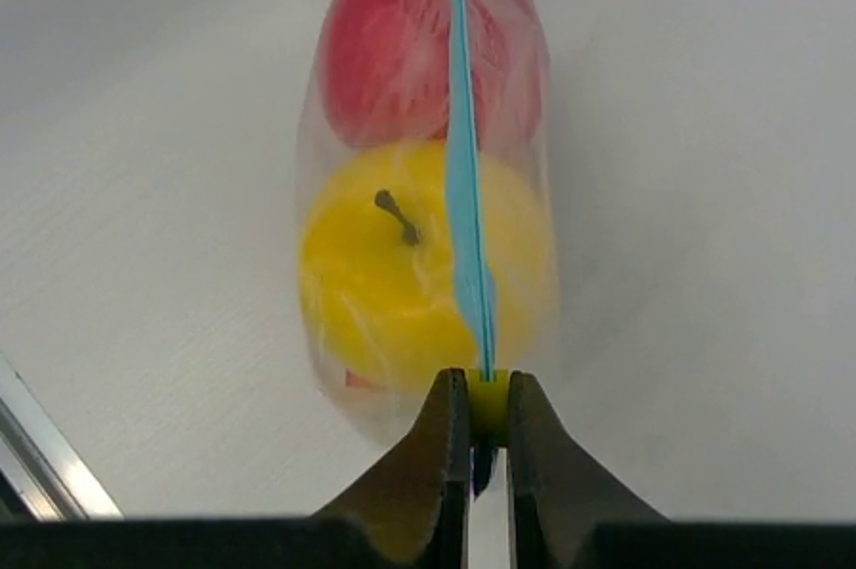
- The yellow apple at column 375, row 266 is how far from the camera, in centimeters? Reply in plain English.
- Looks like 20.5 centimetres.
